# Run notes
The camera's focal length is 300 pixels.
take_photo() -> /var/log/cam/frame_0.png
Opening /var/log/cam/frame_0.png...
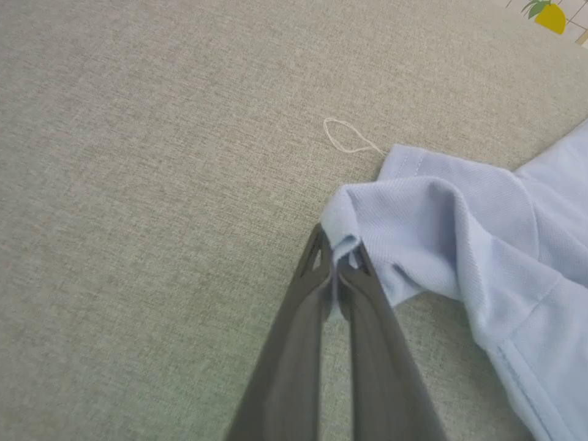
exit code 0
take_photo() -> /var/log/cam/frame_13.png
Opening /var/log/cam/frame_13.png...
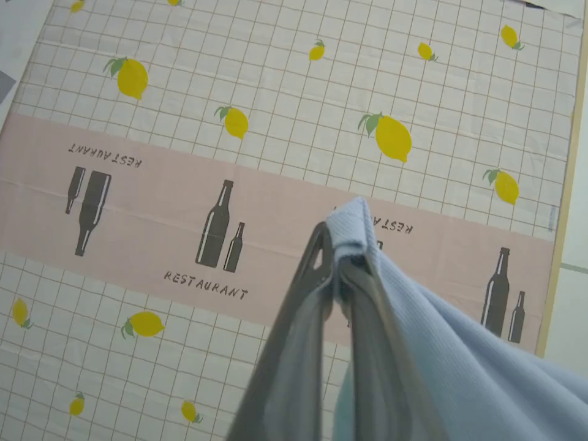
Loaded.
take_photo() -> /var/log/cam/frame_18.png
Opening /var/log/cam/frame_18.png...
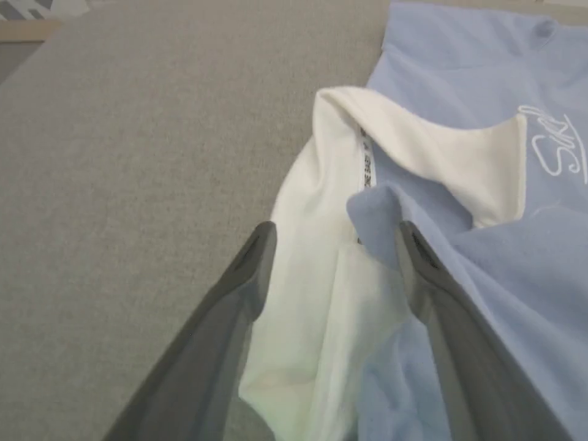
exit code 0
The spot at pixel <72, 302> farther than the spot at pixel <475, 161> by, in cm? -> 2.3 cm.
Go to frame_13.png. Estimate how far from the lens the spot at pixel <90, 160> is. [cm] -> 61.1 cm.
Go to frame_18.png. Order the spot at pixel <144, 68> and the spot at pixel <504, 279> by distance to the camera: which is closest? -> The spot at pixel <504, 279>.
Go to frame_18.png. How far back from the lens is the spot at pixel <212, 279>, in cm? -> 16.7 cm.
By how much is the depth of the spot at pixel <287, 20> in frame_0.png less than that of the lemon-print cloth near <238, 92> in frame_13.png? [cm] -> 39.7 cm.
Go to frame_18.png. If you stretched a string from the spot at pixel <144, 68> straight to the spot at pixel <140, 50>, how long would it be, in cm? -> 3.2 cm.
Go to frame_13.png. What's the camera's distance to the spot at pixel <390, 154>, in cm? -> 56.3 cm.
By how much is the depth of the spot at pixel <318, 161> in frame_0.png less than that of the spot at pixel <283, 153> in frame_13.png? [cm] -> 42.2 cm.
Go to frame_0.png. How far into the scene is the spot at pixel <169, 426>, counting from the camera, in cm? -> 11.9 cm.
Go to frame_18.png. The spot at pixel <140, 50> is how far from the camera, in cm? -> 27.7 cm.
